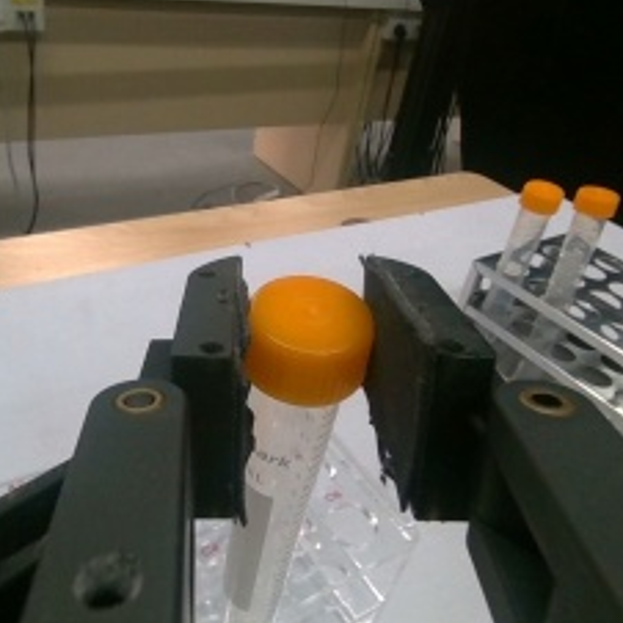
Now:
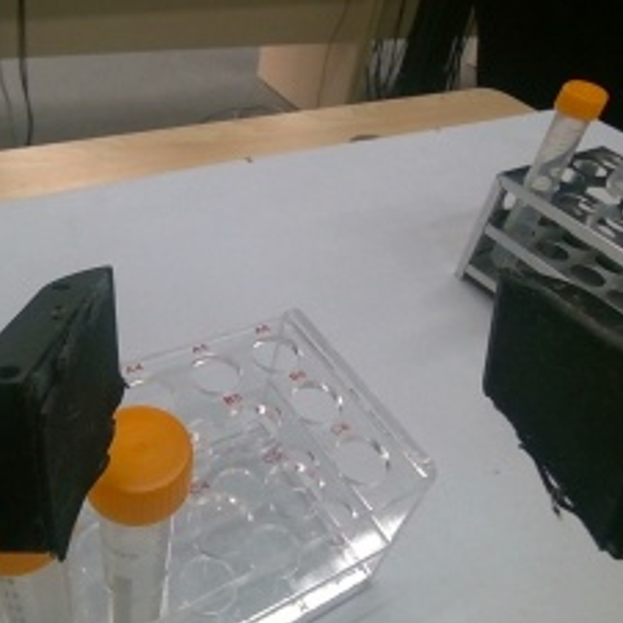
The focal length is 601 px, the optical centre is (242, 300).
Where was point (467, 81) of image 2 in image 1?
[452, 157]
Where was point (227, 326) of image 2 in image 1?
hidden
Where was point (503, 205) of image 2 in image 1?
[480, 287]
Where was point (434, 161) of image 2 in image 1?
[419, 243]
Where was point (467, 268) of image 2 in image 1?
hidden
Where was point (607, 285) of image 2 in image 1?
[577, 360]
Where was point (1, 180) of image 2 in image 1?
[19, 265]
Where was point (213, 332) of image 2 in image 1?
hidden
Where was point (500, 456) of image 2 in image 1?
hidden
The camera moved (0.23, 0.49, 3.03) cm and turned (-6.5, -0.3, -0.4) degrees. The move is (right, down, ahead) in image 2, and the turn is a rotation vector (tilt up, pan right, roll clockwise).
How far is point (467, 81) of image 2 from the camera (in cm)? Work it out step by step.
Same point in image 1: (452, 157)
Lens distortion: small
Without the rotation = (452, 157) rotated by (6.5, 0.3, 0.4) degrees = (464, 84)
Disparity in x = 464 - 467 = -3 px, too small to triangulate
Depth by eye ≈ 159.8 cm
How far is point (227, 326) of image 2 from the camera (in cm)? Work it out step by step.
Same point in image 1: hidden, so can't triangulate
Depth by eye ≈ 31.8 cm
